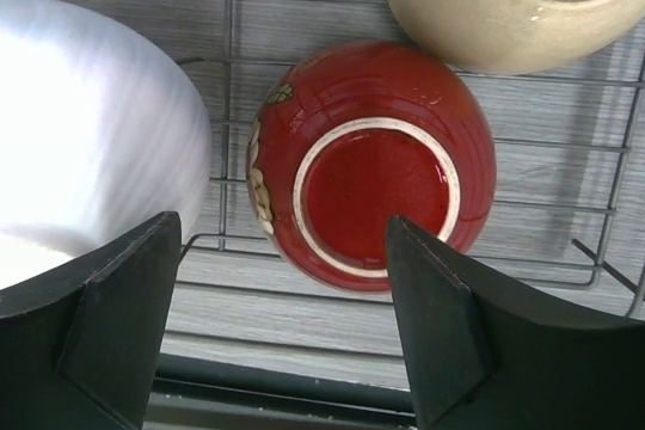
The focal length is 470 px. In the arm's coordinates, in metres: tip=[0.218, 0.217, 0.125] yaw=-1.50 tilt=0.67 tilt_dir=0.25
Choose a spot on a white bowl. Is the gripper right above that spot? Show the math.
White bowl: at (56, 130)
Where the gripper would land: (288, 209)
Error right in the picture ≈ -0.055 m
Error up in the picture ≈ 0.033 m
Picture right, in the arm's axes = (cos(yaw), sin(yaw)) = (cos(-1.50), sin(-1.50)) = (0.071, -0.997)
Picture up, in the arm's axes = (-sin(yaw), cos(yaw)) = (0.997, 0.071)
Move = error right · picture right + error up · picture up = -0.055 · (0.071, -0.997) + 0.033 · (0.997, 0.071) = (0.029, 0.057) m
Goal = tip + move = (0.218, 0.217) + (0.029, 0.057) = (0.247, 0.274) m
Distance to move = √(0.029² + 0.057²) = 0.064 m
Lined up (within 0.02 m)? 0.064 ≥ 0.02, so no
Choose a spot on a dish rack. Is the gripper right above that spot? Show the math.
Dish rack: at (564, 166)
Where the gripper would land: (288, 209)
Error right in the picture ≈ 0.131 m
Error up in the picture ≈ 0.002 m
Picture right, in the arm's axes = (cos(yaw), sin(yaw)) = (cos(-1.50), sin(-1.50)) = (0.071, -0.997)
Picture up, in the arm's axes = (-sin(yaw), cos(yaw)) = (0.997, 0.071)
Move = error right · picture right + error up · picture up = 0.131 · (0.071, -0.997) + 0.002 · (0.997, 0.071) = (0.011, -0.130) m
Goal = tip + move = (0.218, 0.217) + (0.011, -0.130) = (0.229, 0.087) m
Distance to move = √(0.011² + (-0.130)²) = 0.130 m
Lined up (within 0.02 m)? 0.130 ≥ 0.02, so no
